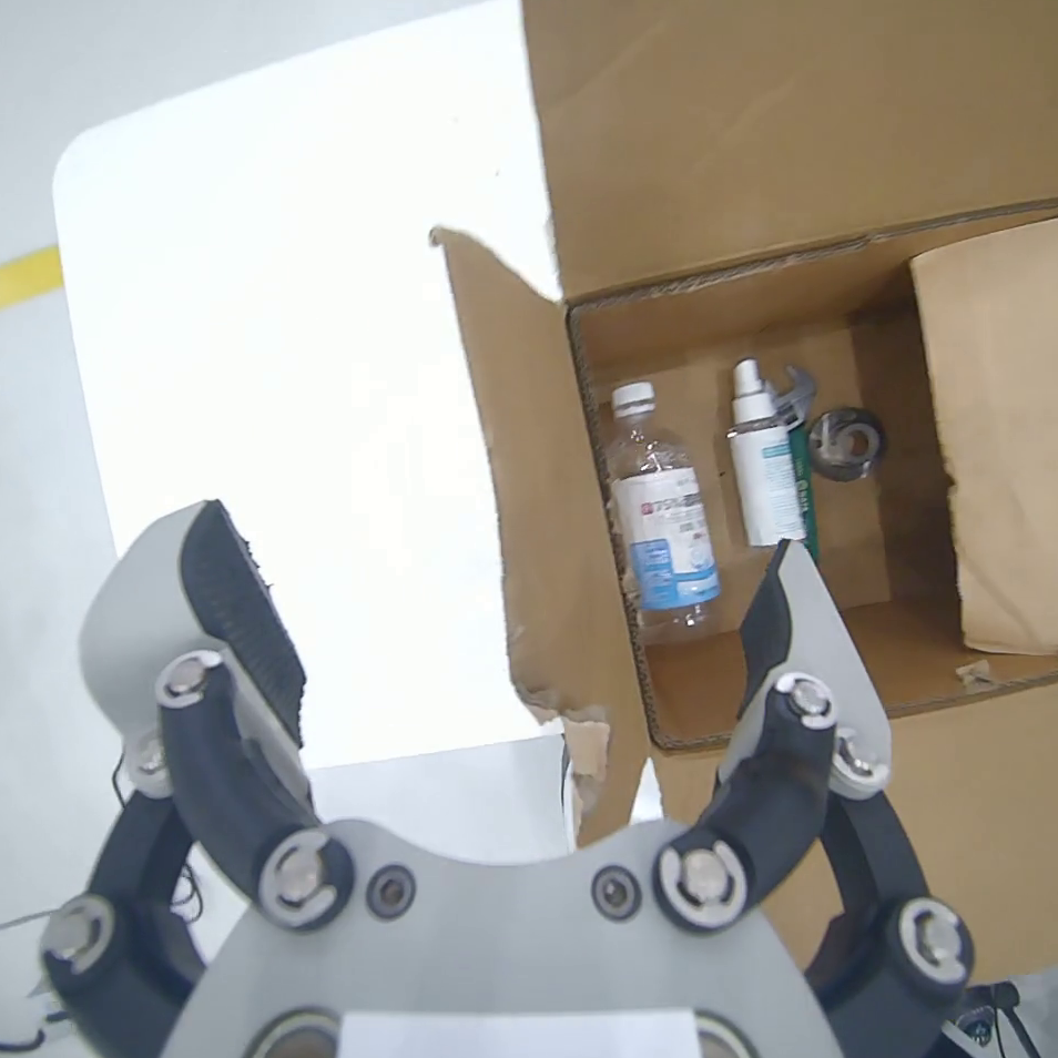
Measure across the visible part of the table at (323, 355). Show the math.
Physical span ≈ 59.0 cm
Edges: (279, 63), (384, 757)
Apparent span = √((384 − 279)² + (757 − 63)²) = 702 px
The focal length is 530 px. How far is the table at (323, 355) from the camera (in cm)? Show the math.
Distance = focal length × physical span ÷ apparent span = 530 × 59.0 ÷ 702 = 44.5 cm
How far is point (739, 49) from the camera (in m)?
0.185
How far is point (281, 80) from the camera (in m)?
0.422
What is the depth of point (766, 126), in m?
0.200
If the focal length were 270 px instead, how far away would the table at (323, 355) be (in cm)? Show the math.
Distance = focal length × physical span ÷ apparent span = 270 × 59.0 ÷ 702 = 22.7 cm
